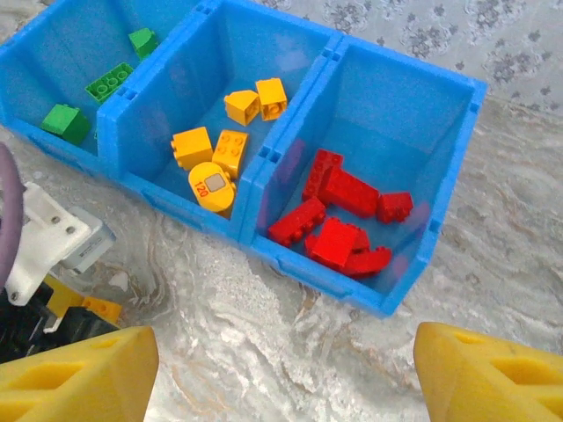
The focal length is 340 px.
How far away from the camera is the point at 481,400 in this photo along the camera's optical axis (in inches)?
2.52

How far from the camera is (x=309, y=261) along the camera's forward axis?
31.5 centimetres

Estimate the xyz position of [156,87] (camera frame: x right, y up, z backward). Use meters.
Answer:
(-0.127, 0.125, -0.343)

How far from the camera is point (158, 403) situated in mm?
315

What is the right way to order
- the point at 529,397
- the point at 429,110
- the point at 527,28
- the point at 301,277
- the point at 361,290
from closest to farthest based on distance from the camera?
the point at 529,397 → the point at 361,290 → the point at 301,277 → the point at 429,110 → the point at 527,28

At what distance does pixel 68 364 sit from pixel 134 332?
16 mm

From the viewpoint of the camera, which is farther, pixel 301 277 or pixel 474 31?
pixel 474 31

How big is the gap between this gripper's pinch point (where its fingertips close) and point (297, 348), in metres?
0.262

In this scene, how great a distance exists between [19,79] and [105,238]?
23.9 cm

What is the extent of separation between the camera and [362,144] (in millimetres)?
432

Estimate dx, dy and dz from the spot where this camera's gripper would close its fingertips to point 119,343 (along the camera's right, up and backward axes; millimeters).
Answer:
(-39, 5, 15)

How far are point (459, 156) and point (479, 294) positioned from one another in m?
0.159

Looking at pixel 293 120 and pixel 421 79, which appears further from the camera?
pixel 421 79

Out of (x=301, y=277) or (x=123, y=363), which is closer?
(x=123, y=363)

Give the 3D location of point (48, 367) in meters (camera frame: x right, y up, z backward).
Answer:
(-0.049, -0.032, -0.071)

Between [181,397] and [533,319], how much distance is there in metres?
0.359

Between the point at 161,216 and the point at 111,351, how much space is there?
334 millimetres

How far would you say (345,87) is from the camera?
1.309 ft

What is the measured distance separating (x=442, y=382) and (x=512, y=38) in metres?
0.492

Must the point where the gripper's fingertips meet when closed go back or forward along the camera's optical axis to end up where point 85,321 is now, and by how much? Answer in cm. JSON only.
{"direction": "forward", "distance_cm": 15.4}

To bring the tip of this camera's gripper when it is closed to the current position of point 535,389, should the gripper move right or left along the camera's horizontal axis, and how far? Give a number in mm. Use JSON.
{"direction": "right", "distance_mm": 43}

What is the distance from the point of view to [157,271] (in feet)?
1.202

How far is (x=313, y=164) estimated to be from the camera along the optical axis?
39.7 centimetres

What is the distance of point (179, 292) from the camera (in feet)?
1.173

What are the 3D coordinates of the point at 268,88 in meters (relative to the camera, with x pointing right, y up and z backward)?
(-0.017, 0.154, -0.429)

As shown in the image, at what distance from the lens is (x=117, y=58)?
469mm

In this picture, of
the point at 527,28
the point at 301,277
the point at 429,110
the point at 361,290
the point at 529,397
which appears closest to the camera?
the point at 529,397
